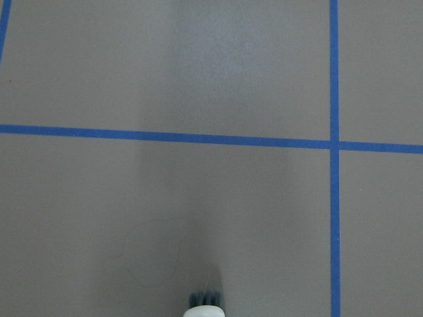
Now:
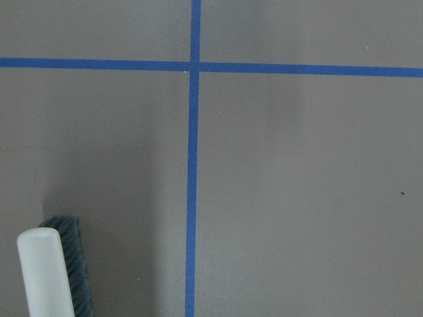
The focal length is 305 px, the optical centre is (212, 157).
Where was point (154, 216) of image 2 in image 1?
[297, 295]
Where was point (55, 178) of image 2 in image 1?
[198, 251]
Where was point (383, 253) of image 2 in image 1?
out of view
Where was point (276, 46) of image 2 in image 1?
[411, 128]
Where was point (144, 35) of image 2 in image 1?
[287, 116]
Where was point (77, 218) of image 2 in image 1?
[219, 294]
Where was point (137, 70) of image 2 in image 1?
[280, 147]
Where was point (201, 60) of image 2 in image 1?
[340, 139]
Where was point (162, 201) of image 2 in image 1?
[306, 279]
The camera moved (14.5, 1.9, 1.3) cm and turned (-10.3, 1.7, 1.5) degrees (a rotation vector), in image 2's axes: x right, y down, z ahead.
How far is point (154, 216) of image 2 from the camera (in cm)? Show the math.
Same point in image 1: (297, 295)
Lens distortion: small
Corrected for the turn = (297, 295) rotated by (10.3, -1.7, -1.5) degrees = (285, 231)
Disparity in x = 285 - 154 = 131 px
Pixels from centre = 285 - 212 = 73 px
Depth = (focal length * move right - pixels from centre * move ahead) / disparity = (305 * 14.5 - 73 * 1.3) / 131 = (4422.5 - 94.9) / 131 = 4327.6 / 131 = 33.0 cm
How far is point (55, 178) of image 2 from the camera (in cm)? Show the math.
Same point in image 1: (198, 251)
Lens distortion: small
Corrected for the turn = (198, 251) rotated by (10.3, -1.7, -1.5) degrees = (191, 194)
Disparity in x = 191 - 55 = 136 px
Pixels from centre = 191 - 212 = -21 px
Depth = (focal length * move right - pixels from centre * move ahead) / disparity = (305 * 14.5 - (-21) * 1.3) / 136 = (4422.5 - (-27.3)) / 136 = 4449.8 / 136 = 32.7 cm
